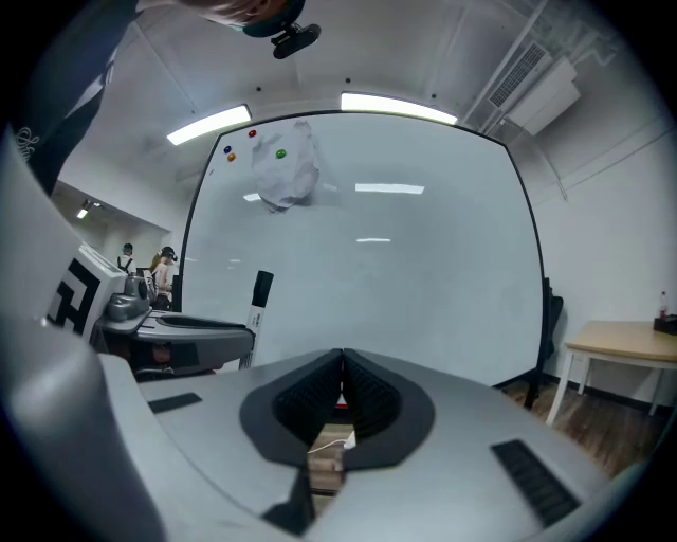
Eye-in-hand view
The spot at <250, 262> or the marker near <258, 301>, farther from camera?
spot at <250, 262>
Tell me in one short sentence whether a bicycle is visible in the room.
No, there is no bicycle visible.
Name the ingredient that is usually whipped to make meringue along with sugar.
Egg whites
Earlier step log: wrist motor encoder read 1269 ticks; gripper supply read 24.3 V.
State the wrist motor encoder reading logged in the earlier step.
1269 ticks
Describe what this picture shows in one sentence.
A wide-angle view past a robot gripper shows a large whiteboard with a crumpled sheet of paper stuck to it, another gripper holding a marker on the left, and a wooden-topped table on the right.
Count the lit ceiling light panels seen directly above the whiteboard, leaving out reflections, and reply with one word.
Two
